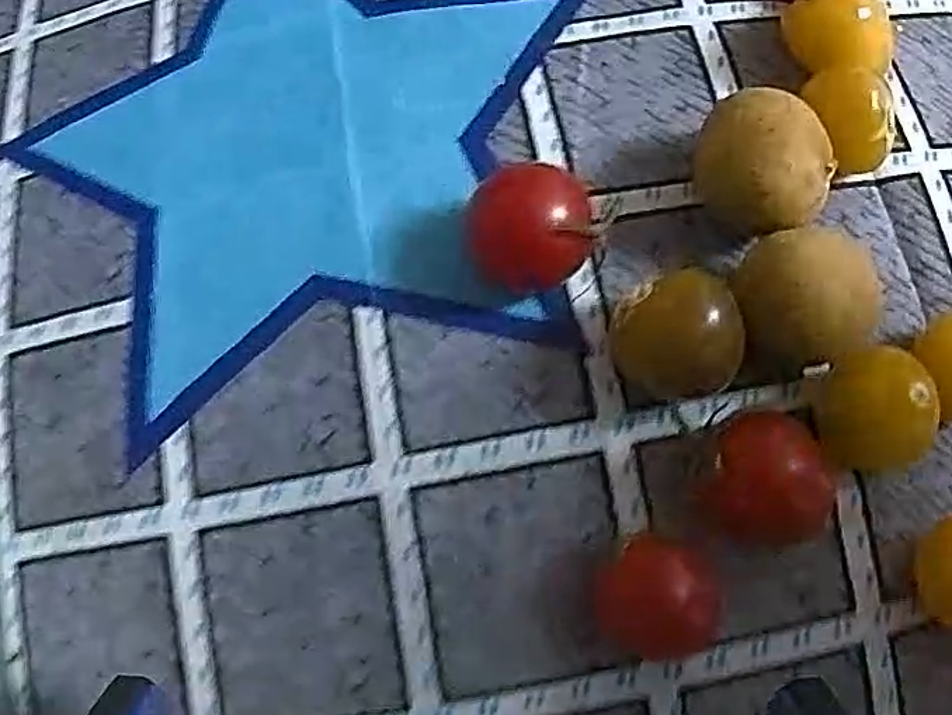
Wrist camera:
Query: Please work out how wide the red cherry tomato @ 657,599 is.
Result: My estimate is 0.019m.
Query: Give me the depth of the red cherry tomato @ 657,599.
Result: Close to 0.125m.
